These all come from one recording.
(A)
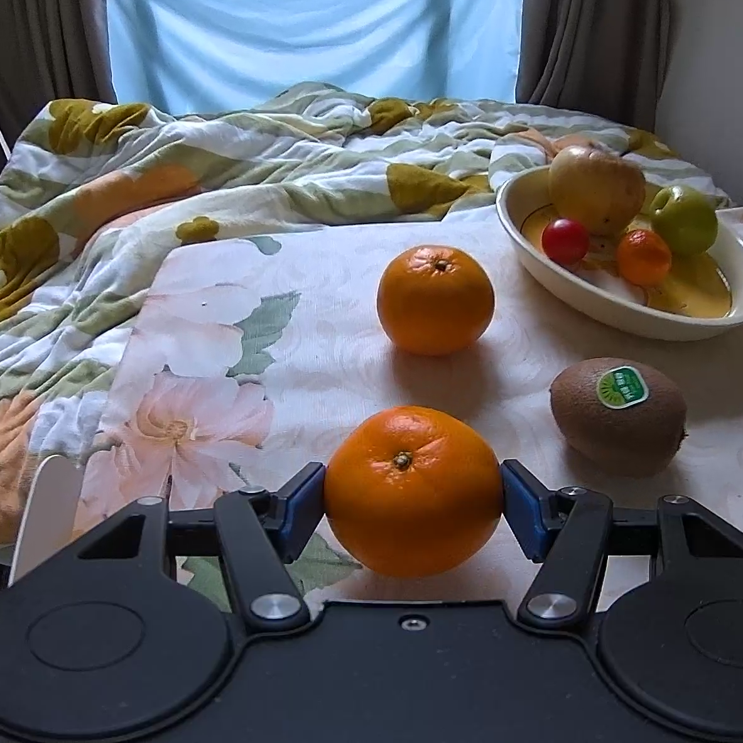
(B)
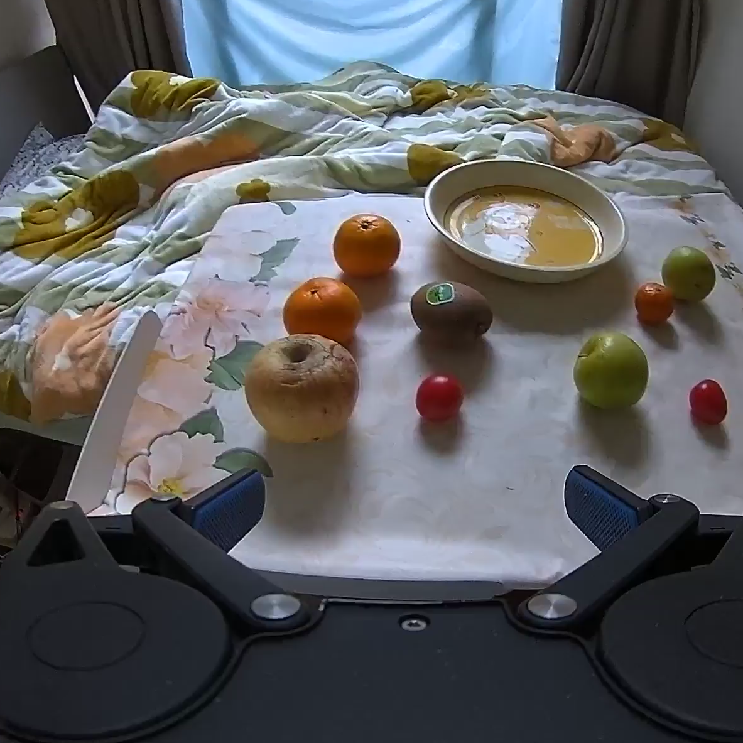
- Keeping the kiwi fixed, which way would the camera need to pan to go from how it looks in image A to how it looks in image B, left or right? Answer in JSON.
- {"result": "right"}
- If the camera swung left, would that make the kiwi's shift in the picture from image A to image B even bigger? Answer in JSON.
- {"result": "no"}
